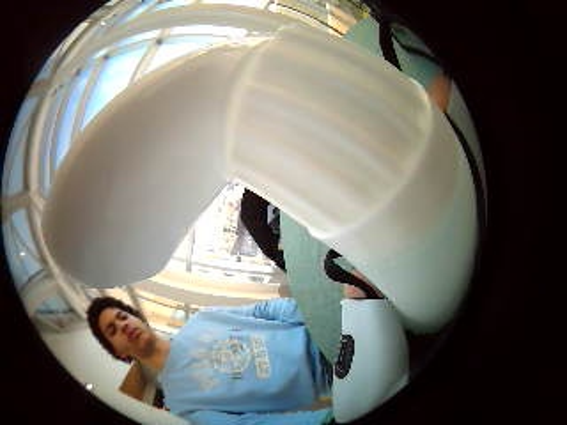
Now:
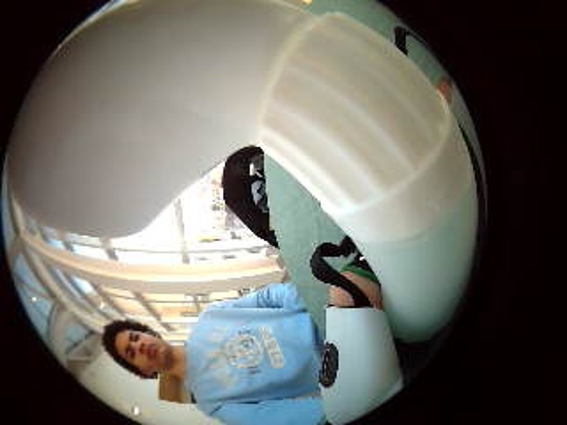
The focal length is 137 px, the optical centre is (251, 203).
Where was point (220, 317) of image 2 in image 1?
[213, 320]
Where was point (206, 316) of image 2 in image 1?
[200, 316]
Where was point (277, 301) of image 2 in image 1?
[273, 314]
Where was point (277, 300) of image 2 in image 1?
[274, 312]
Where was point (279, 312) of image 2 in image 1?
[273, 324]
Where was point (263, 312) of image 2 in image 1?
[257, 322]
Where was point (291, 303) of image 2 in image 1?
[287, 317]
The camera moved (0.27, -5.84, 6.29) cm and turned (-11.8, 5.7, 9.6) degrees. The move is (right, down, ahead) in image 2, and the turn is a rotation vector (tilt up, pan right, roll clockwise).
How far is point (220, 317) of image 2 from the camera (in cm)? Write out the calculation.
Match in image 1: (213, 320)
Lens distortion: too large to triangulate
Estimated depth ≈ 40.8 cm
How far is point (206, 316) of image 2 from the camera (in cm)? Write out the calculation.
Match in image 1: (200, 316)
Lens distortion: too large to triangulate
Estimated depth ≈ 42.5 cm
